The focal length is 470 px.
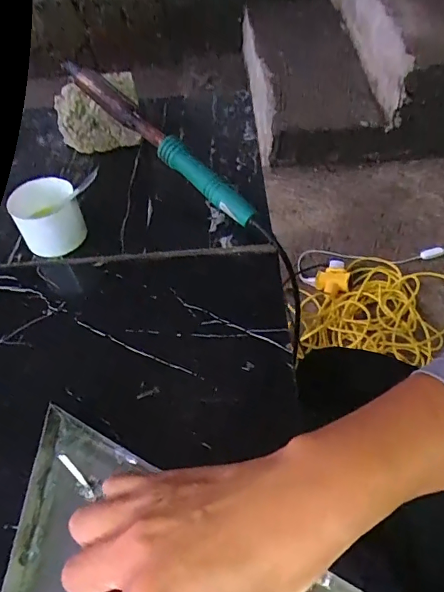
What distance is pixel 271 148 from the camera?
150.9 centimetres

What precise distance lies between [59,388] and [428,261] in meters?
1.120

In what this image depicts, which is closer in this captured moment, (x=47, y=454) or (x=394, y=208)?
(x=47, y=454)

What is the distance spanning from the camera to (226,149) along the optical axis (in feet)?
1.923

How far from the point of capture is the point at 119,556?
23.3 centimetres

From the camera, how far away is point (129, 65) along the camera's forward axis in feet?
6.806

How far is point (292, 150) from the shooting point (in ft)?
5.046

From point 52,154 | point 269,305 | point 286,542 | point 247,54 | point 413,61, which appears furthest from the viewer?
point 247,54

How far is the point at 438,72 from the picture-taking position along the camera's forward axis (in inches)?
51.11

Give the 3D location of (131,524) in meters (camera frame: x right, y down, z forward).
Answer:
(-0.046, 0.115, 0.238)

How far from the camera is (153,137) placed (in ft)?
1.702

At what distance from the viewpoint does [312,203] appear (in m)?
1.435

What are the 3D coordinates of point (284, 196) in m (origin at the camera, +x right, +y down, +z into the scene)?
(0.194, -0.307, 1.452)

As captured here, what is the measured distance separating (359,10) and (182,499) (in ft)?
6.192

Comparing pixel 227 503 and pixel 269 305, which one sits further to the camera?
pixel 269 305

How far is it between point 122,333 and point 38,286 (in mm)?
110

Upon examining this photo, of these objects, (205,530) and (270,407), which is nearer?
(205,530)

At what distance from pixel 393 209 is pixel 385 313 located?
0.432 meters

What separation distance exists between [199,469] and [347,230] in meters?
1.199

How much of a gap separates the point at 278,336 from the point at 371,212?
1090 mm

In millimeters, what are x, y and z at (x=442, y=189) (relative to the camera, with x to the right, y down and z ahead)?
(676, -325, 1443)

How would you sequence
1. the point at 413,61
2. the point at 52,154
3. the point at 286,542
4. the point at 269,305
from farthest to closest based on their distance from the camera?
the point at 413,61 → the point at 52,154 → the point at 269,305 → the point at 286,542

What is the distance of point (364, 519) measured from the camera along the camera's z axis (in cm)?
23.7
